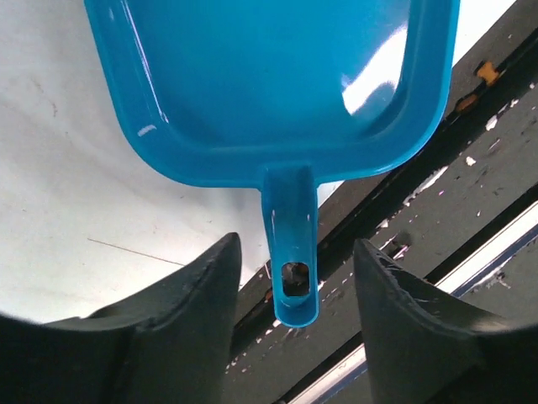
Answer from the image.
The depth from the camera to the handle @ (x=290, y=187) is 14.0 cm.
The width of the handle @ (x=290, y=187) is 1.9 cm.
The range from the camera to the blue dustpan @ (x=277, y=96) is 14.4 cm.
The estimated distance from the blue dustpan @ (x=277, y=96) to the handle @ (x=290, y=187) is 3.7 cm.
